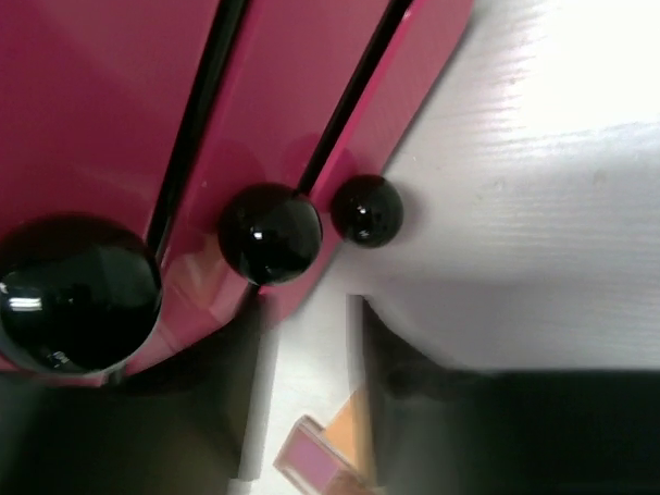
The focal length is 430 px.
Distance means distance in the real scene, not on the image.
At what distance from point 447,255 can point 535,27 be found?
0.096 m

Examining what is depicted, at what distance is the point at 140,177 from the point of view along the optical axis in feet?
0.286

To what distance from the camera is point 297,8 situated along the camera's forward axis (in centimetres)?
9.8

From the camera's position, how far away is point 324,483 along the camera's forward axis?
0.866 feet

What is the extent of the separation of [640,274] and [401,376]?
133mm

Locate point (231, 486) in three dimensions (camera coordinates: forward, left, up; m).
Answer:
(0.102, 0.024, -0.058)

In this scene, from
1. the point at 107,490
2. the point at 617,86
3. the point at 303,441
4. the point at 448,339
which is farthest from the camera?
the point at 303,441

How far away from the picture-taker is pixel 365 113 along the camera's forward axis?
15.0cm

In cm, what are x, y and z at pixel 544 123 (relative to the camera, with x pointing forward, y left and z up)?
(16.6, -8.3, 4.8)

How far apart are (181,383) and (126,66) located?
5.4 cm

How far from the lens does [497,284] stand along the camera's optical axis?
18.8cm

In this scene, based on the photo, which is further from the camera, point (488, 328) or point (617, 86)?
point (488, 328)

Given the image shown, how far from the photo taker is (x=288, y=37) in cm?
10.1

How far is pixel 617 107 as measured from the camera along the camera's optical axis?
0.501 feet

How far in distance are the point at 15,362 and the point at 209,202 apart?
0.191ft

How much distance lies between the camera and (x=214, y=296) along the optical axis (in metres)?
0.149

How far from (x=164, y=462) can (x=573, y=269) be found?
0.542ft

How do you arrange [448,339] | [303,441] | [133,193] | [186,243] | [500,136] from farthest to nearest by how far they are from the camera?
[303,441] → [448,339] → [500,136] → [186,243] → [133,193]

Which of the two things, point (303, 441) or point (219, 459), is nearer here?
point (219, 459)

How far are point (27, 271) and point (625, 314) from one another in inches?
7.56

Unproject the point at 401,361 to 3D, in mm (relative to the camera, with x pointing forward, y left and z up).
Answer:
(86, -14, -23)

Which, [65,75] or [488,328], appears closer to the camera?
[65,75]

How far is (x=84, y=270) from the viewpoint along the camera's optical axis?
72 mm
